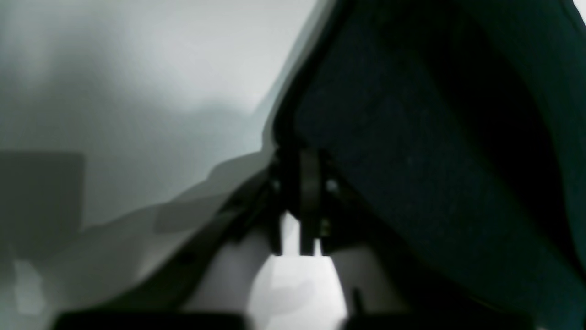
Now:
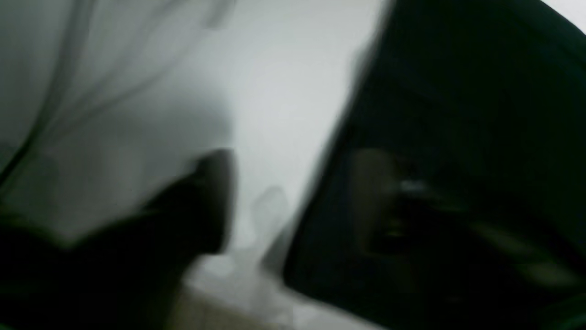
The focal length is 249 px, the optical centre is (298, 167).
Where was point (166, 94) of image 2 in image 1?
out of view
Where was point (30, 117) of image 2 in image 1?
out of view
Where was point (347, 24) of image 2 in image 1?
out of view
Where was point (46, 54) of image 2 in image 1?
out of view
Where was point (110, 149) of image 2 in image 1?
out of view
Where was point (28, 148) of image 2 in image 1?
out of view
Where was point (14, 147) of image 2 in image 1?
out of view
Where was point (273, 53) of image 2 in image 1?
out of view
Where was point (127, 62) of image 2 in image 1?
out of view
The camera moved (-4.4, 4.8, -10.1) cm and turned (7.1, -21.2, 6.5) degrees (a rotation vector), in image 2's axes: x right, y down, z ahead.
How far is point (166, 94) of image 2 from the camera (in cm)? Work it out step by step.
In image 1: out of view, so can't triangulate
Depth ≈ 21.5 cm
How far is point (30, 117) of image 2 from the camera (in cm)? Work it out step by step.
In image 1: out of view, so can't triangulate
Depth ≈ 21.0 cm
